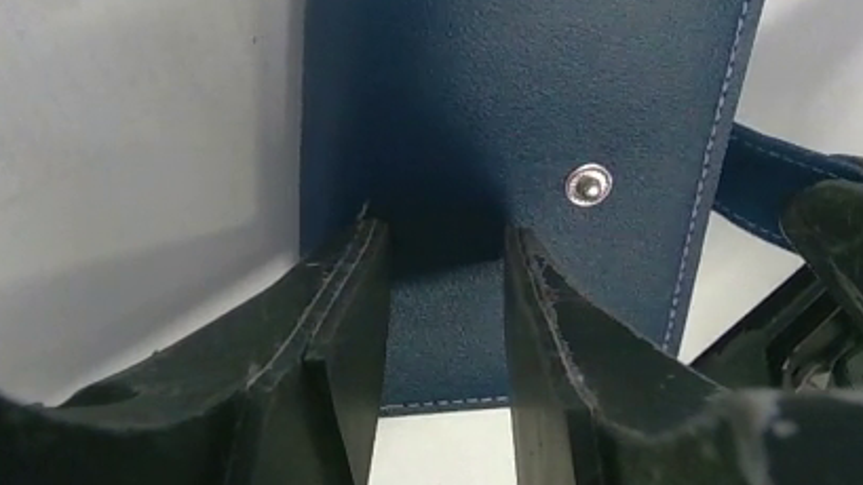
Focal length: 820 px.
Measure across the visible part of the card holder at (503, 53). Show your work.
Real size ~ 7.9 cm
Opposite edges: (301, 143), (725, 149)
Apparent size = sqrt((725 - 301)**2 + (149 - 143)**2) = 424 px
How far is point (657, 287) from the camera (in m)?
0.168
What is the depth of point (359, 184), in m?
0.145
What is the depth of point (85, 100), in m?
0.125
